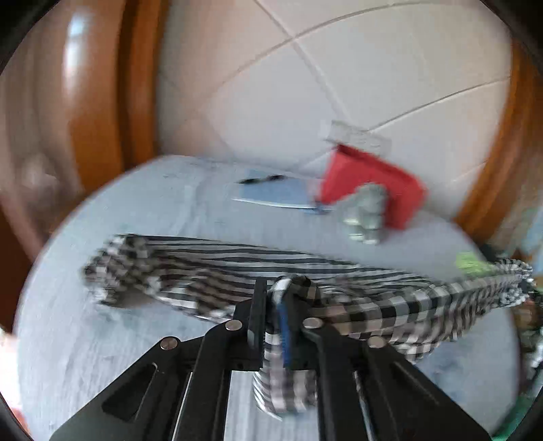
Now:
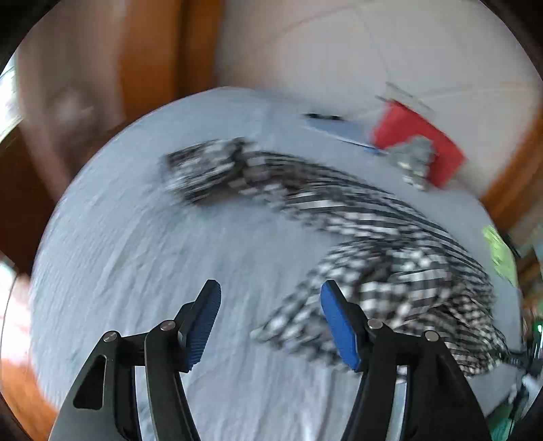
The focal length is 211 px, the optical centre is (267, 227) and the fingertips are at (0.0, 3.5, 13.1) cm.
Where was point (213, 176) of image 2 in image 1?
[118, 275]
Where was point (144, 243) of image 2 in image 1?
[85, 350]
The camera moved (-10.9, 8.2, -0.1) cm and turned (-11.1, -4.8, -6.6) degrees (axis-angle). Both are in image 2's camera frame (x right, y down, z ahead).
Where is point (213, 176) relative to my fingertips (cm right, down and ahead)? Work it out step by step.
Same point in image 1: (118, 275)
Lens distortion: too large to triangulate
Depth by eye ≈ 27.6 cm
Right of the camera ≈ -7.3 cm
Down from the camera ≈ -7.0 cm
Offset = (right, down, depth) - fingertips = (-7.3, -7.0, 27.6) - (0.0, 3.5, 13.1) = (-7.3, -10.5, 14.5) cm
Is that point where the fingertips would close? no
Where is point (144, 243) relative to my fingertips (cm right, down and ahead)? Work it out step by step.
Same point in image 1: (85, 350)
Lens distortion: too large to triangulate
Depth by eye ≈ 22.9 cm
Right of the camera ≈ -15.2 cm
Down from the camera ≈ 2.0 cm
Offset = (right, down, depth) - fingertips = (-15.2, 2.0, 22.9) - (0.0, 3.5, 13.1) = (-15.2, -1.5, 9.8) cm
Is that point where the fingertips would close? no
